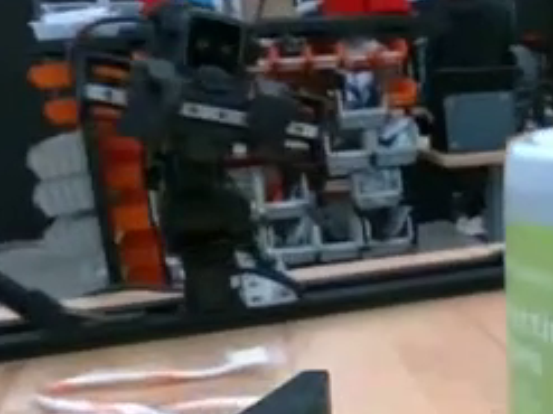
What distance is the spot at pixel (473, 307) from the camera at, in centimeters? Depth: 70.9 cm.
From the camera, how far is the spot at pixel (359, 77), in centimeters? About 226.1 cm from the camera.
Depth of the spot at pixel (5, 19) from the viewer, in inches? Approximately 157.1 in.
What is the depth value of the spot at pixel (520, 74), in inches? It's roughly 91.7 in from the lens.
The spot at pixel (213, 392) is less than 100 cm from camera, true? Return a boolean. true
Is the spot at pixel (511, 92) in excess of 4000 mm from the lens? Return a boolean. false
